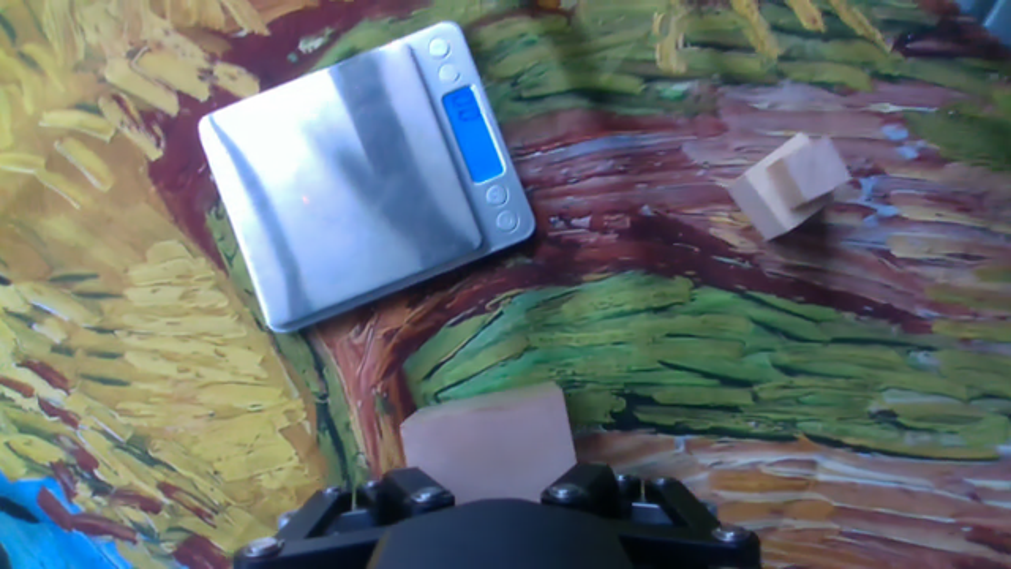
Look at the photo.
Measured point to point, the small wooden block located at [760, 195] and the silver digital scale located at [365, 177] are 16.8 centimeters apart.
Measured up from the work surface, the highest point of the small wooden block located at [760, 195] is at 3.5 centimeters.
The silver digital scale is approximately 12.4 centimeters in width.
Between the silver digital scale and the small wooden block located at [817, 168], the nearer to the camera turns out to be the small wooden block.
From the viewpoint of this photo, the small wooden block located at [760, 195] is 28.9 centimeters away.
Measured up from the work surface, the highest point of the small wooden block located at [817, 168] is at 4.8 centimeters.
